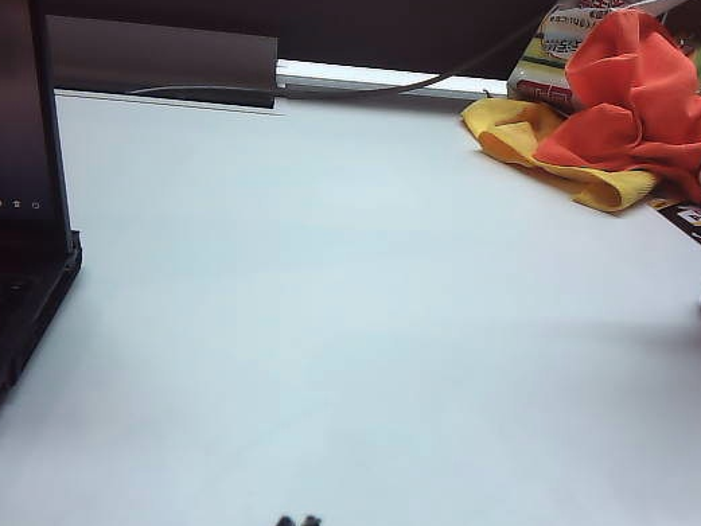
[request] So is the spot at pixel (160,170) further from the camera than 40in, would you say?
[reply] no
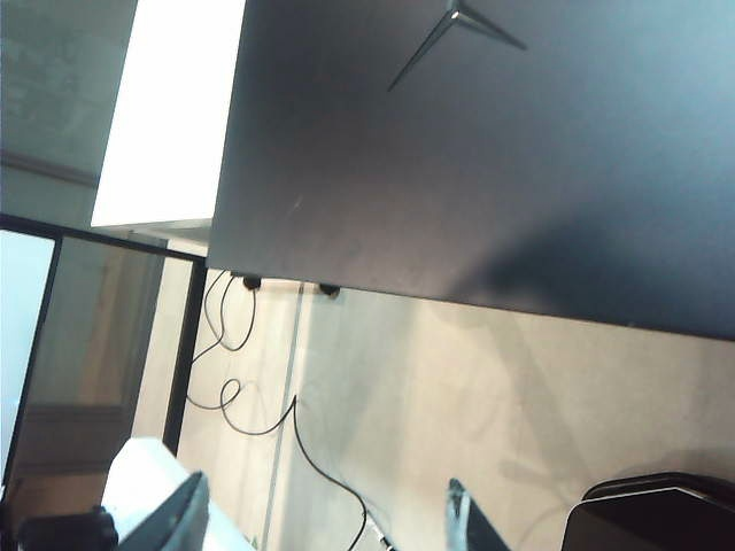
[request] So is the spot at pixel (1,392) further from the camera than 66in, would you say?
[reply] no
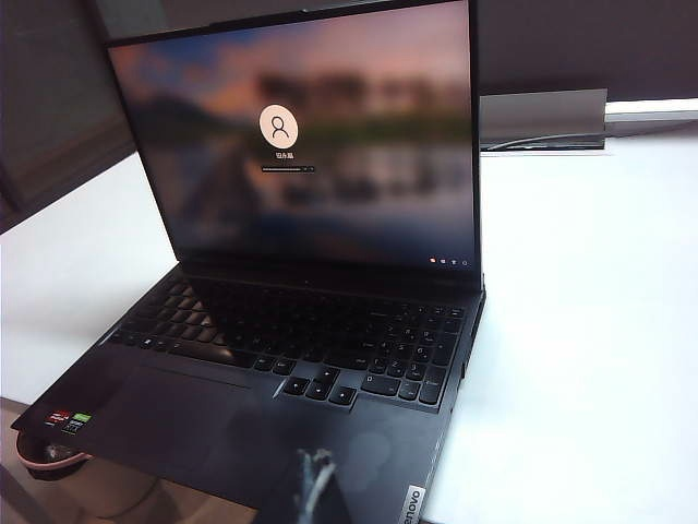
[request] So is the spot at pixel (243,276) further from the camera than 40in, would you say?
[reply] no
